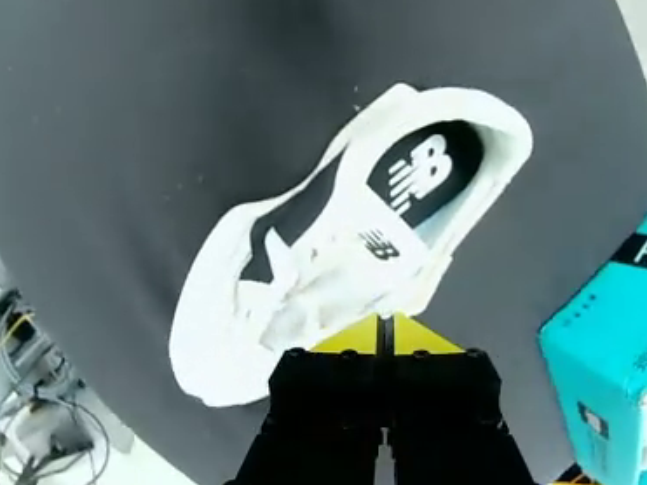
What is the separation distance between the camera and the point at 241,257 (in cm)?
22.7

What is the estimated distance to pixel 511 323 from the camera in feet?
1.103

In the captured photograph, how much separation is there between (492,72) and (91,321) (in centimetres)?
41.3

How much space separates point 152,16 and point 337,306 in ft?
0.801

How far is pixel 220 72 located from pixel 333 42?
0.286ft

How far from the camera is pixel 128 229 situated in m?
0.261

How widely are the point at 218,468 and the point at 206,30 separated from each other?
0.408 m

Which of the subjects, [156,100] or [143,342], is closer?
[156,100]

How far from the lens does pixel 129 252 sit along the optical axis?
0.871 feet

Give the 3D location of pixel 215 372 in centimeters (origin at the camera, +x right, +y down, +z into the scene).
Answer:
(-7.4, 8.7, 23.0)

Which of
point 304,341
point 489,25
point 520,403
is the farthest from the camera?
point 520,403

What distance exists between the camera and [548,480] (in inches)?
17.70

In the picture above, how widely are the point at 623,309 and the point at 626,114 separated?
0.227m

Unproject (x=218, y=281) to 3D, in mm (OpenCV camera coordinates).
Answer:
(-66, 26, 227)

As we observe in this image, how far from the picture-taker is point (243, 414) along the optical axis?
1.040 ft

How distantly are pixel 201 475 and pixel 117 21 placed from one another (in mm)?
434

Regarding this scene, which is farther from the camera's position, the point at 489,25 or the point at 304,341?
the point at 489,25

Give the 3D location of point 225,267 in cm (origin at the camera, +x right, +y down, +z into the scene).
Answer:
(-6.2, 1.7, 22.9)

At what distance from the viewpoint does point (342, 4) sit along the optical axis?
0.780 ft

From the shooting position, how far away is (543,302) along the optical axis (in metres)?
0.338

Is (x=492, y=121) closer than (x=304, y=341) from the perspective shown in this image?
Yes

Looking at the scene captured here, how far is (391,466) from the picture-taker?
1.187 feet

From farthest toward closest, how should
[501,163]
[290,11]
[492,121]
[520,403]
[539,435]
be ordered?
[539,435] → [520,403] → [290,11] → [501,163] → [492,121]
